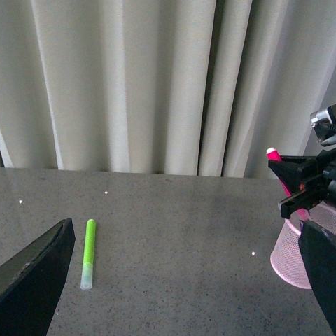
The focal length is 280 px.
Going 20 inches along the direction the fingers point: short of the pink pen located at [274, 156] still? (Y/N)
N.
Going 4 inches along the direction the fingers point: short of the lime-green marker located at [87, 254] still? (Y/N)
Y.
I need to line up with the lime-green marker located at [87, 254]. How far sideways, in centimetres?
left by 11.9
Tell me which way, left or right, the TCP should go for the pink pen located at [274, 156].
right
